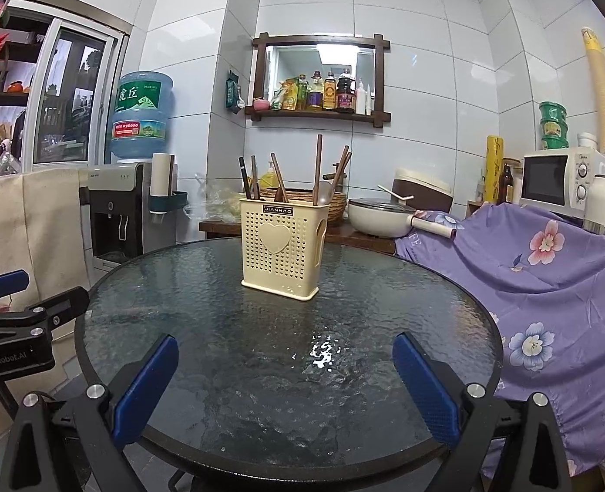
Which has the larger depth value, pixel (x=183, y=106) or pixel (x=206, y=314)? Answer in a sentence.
Pixel (x=183, y=106) is farther.
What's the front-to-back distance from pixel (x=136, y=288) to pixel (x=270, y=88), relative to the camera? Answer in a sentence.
That's about 0.927 meters.
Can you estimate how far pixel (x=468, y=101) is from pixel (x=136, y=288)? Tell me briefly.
About 1.714 meters apart.
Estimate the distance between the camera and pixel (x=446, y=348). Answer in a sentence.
I'd say 0.315 meters.
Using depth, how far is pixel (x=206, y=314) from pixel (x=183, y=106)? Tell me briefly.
About 1.064 meters apart.
